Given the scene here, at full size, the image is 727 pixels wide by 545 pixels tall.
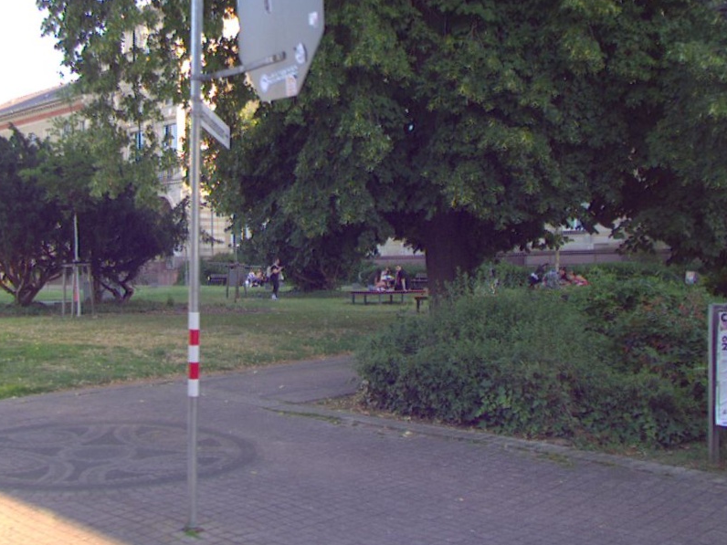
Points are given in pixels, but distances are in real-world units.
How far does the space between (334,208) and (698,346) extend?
7.13 m

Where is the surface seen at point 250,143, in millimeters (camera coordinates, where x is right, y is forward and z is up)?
(-2276, 18158, 2501)

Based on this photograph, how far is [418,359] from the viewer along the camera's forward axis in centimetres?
904

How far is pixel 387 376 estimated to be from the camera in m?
9.51

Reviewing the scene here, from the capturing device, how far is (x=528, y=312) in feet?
31.1

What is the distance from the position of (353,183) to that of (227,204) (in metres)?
2.99

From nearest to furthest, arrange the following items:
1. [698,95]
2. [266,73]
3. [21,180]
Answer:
[266,73] → [698,95] → [21,180]

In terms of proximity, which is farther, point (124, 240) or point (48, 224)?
point (124, 240)

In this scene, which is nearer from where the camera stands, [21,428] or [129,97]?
[21,428]

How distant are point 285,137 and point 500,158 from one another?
186 inches

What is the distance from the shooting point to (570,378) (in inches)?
335

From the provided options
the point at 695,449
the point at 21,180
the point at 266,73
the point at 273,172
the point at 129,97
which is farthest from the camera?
the point at 21,180

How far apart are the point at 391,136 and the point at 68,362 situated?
799 cm

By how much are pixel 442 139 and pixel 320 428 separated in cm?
714

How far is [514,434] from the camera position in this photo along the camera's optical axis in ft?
27.0

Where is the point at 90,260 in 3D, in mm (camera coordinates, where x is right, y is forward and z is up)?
(-7651, 24642, 332)

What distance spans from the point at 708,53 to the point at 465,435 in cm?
757

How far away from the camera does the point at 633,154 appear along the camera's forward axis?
51.5ft

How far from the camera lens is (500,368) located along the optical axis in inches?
341

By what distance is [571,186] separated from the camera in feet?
49.9

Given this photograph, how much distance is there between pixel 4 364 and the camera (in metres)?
11.9

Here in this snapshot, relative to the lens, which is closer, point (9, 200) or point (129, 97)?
point (129, 97)

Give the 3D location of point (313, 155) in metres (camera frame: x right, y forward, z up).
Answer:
(-0.85, 15.09, 1.86)
